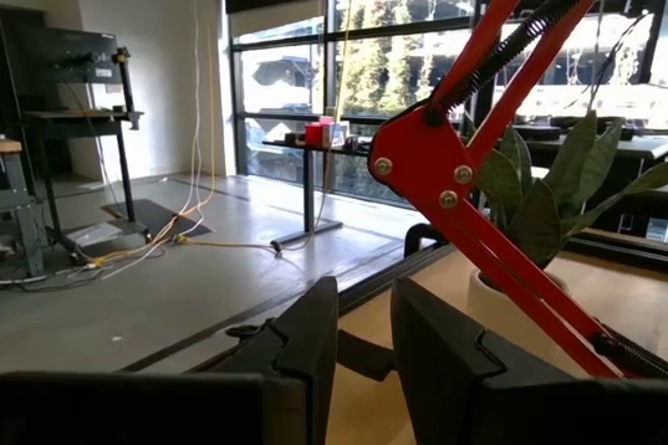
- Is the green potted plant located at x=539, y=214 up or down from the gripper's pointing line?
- down
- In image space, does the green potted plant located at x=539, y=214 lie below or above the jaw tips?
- above
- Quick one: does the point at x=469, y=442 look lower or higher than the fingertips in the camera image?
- lower
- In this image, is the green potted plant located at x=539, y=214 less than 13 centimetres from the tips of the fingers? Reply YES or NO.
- NO
